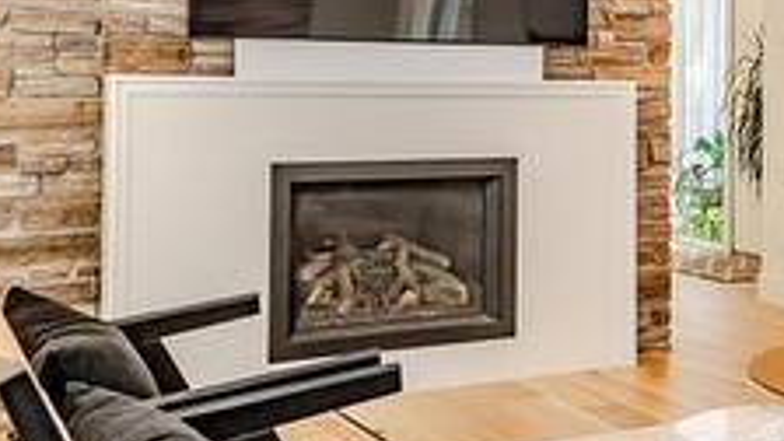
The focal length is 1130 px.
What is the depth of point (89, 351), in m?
1.770
